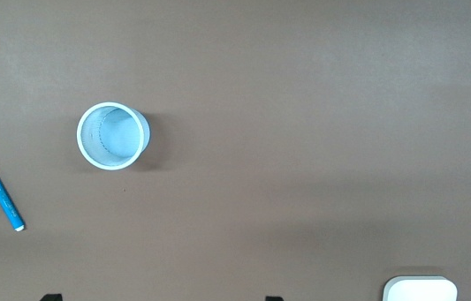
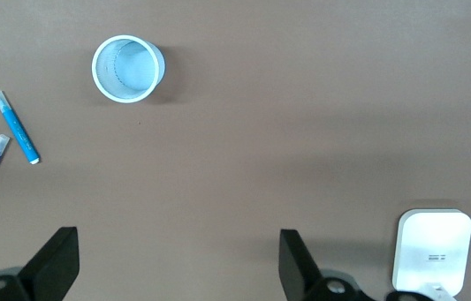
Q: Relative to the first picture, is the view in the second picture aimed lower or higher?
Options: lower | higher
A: lower
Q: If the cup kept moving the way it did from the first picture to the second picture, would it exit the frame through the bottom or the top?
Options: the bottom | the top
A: the top
